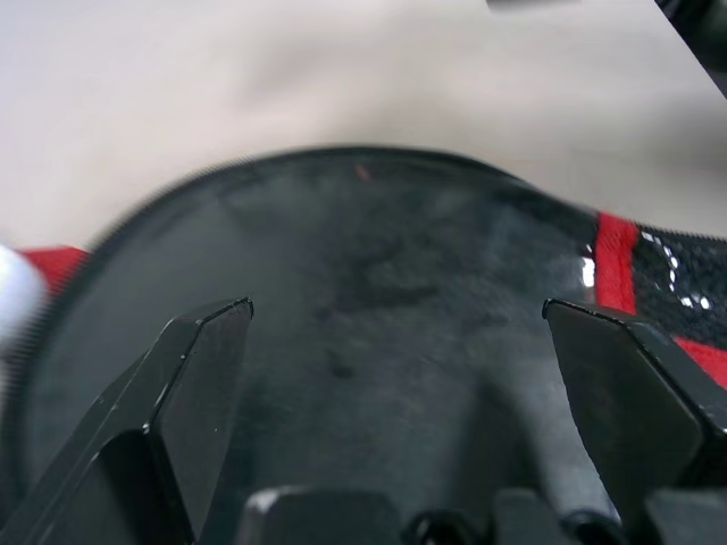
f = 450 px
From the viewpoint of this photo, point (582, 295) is 142 millimetres away.
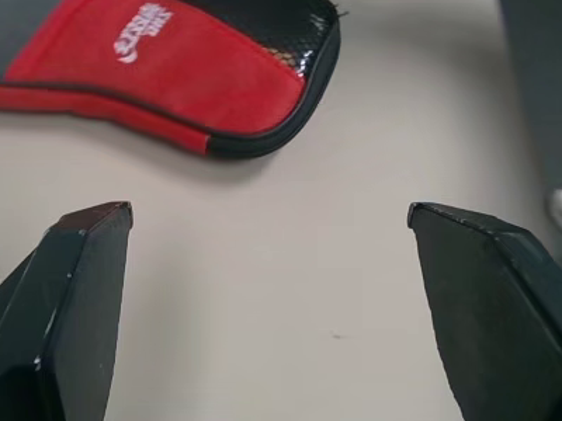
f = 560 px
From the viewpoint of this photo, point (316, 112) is 259 millimetres away.
